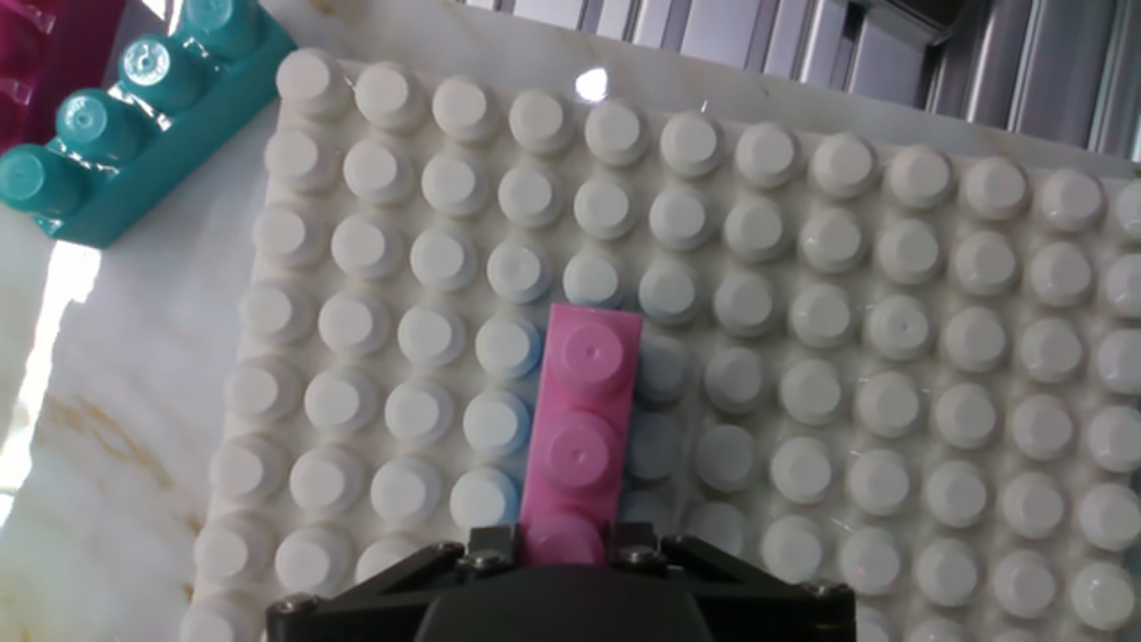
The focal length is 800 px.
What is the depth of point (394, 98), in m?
0.330
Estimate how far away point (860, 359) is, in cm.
33.5
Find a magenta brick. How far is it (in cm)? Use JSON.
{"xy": [57, 32], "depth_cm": 33.5}
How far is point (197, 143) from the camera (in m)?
0.353
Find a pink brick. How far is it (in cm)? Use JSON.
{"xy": [580, 427], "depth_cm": 25.7}
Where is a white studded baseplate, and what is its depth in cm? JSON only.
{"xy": [881, 288], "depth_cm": 33.6}
